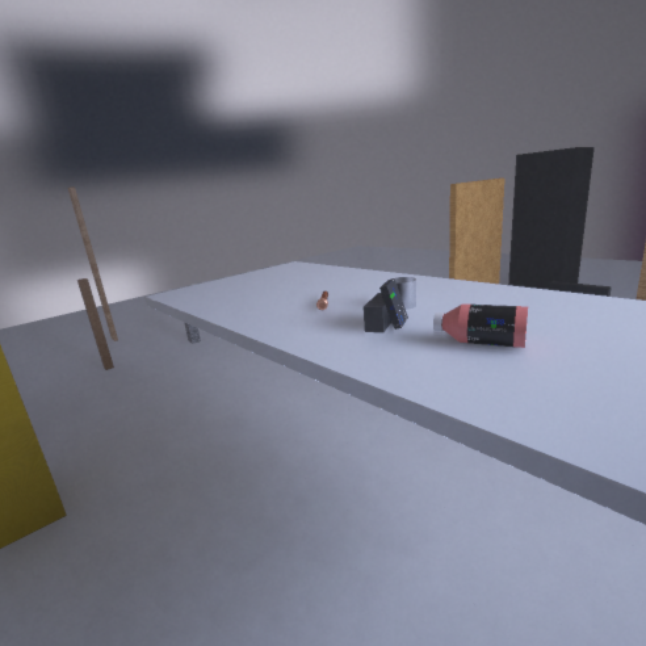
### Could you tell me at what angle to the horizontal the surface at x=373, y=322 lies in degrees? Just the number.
90

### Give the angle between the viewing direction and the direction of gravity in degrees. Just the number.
71

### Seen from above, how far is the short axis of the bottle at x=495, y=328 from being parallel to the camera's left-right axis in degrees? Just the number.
61

